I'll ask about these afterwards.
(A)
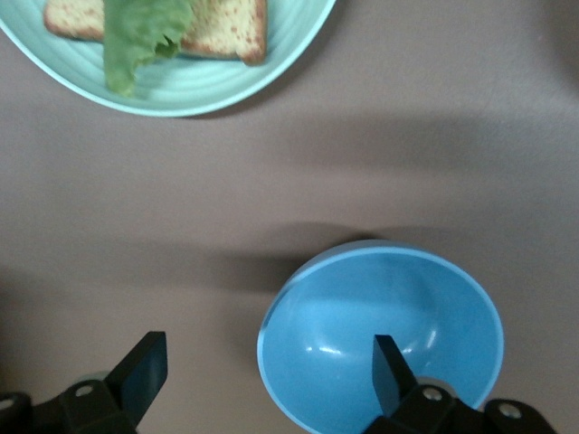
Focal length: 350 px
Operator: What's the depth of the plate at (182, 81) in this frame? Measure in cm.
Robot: 19.9
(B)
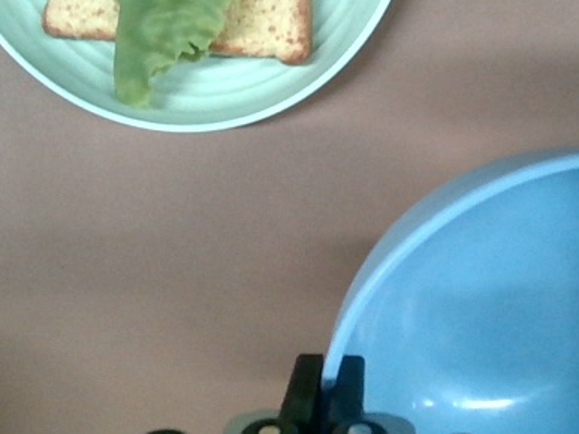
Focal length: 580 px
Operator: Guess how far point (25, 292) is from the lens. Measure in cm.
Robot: 32.9
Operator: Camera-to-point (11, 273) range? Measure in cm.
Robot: 32.7
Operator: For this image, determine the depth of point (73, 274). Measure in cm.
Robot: 32.1
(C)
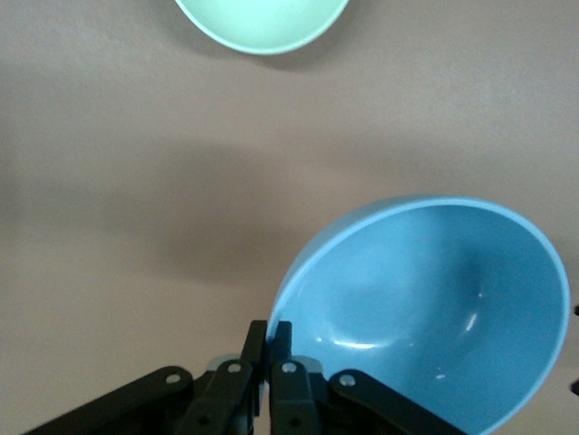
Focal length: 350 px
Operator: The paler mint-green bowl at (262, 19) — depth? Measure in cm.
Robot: 27.2
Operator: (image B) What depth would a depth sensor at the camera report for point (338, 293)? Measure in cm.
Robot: 29.9
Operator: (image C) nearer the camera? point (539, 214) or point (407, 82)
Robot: point (407, 82)
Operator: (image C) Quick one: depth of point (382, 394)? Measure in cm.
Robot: 10.3
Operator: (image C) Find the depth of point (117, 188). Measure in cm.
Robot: 32.2
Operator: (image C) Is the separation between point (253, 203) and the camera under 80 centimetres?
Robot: yes
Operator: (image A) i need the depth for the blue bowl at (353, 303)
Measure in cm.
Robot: 23.9
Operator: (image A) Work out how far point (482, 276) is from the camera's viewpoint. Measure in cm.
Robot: 23.5
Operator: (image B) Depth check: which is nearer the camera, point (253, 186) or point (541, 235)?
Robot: point (541, 235)
